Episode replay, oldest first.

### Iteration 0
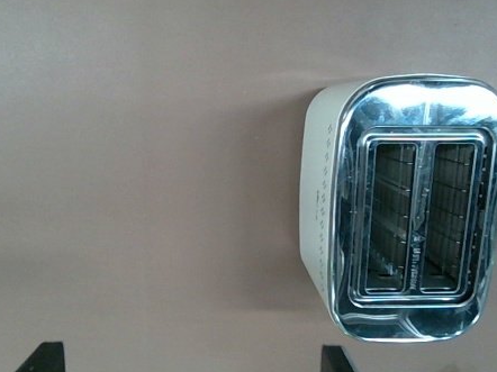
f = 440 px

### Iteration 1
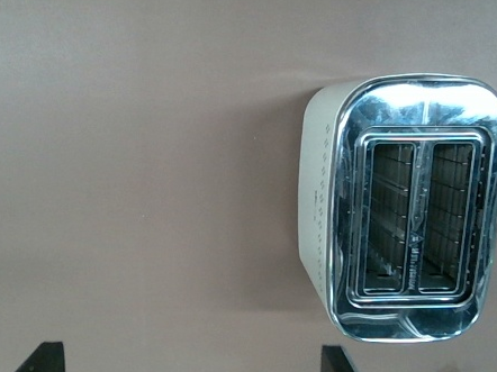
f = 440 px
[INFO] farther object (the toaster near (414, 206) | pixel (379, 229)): pixel (379, 229)
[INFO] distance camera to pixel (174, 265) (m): 0.575
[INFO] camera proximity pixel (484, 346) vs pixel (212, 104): pixel (212, 104)
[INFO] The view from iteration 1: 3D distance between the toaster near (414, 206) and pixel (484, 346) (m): 0.371
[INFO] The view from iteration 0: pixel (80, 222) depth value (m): 0.555
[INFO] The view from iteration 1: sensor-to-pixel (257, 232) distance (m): 0.575
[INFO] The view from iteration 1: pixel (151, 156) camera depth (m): 0.546
